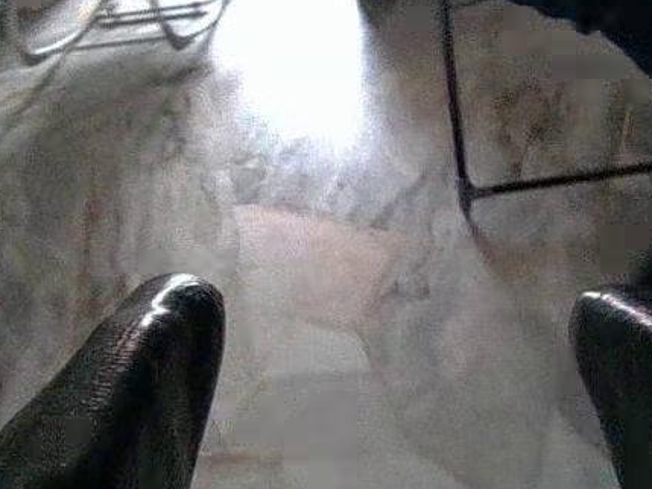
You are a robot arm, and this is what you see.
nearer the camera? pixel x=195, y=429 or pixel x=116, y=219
Looks like pixel x=195, y=429.

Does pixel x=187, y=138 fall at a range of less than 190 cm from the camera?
Yes

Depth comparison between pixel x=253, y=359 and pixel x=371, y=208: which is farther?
It would be pixel x=371, y=208.

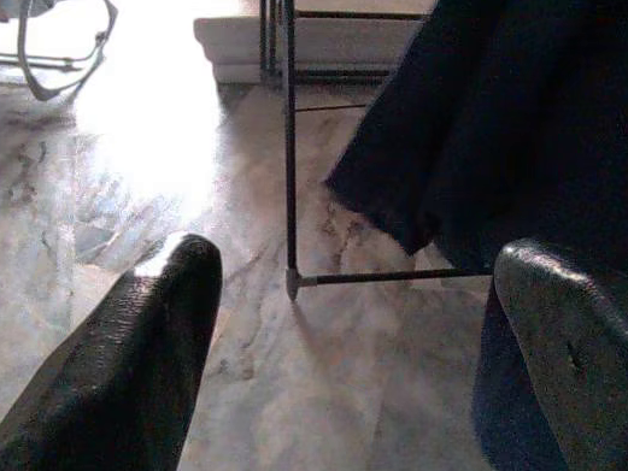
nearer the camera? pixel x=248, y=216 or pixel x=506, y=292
Looks like pixel x=506, y=292.

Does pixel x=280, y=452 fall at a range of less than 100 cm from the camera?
Yes

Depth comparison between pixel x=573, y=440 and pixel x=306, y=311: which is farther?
It would be pixel x=306, y=311.

